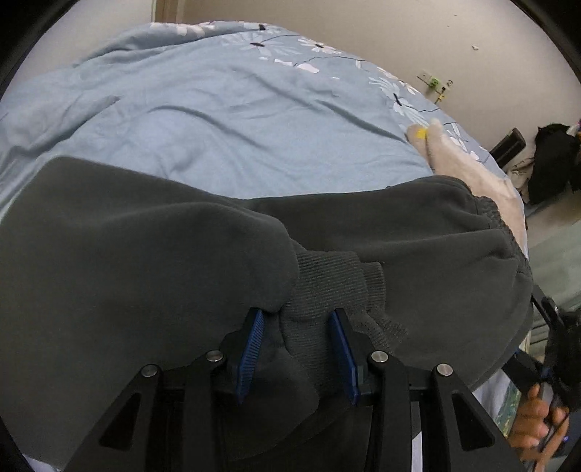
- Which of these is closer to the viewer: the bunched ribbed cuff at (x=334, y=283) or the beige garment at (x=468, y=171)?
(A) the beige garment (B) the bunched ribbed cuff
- (B) the bunched ribbed cuff
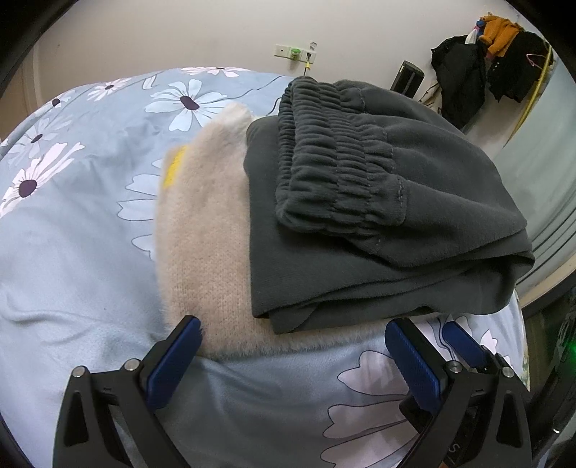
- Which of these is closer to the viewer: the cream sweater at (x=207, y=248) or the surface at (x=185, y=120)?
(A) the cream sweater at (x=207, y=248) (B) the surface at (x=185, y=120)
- (A) the cream sweater at (x=207, y=248)
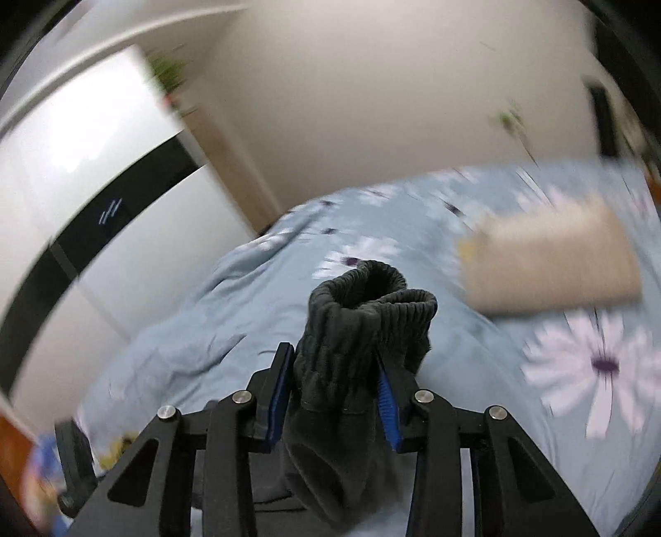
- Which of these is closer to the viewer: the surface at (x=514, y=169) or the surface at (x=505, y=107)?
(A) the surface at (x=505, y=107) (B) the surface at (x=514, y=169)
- (B) the surface at (x=514, y=169)
